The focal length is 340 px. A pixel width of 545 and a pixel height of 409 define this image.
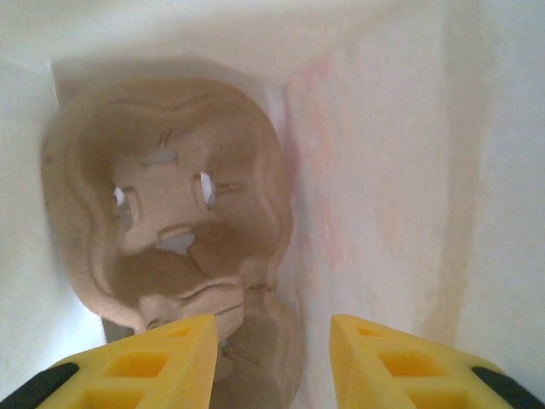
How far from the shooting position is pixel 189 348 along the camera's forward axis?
70 mm

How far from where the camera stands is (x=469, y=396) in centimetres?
5.6

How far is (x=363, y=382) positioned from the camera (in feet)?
0.209

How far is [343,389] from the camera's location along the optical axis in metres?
0.078

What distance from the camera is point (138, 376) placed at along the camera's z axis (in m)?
0.073

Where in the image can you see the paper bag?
(409, 169)

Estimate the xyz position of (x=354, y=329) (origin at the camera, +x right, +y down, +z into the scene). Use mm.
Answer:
(21, 30, 80)

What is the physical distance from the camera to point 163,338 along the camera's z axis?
2.95 inches

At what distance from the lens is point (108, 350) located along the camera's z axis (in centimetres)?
6.9

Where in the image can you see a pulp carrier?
(170, 196)

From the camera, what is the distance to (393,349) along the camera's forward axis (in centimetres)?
7.1

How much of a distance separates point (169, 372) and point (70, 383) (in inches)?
0.66

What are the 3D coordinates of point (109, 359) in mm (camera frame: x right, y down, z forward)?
(-32, 31, 66)

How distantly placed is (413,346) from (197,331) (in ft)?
0.158
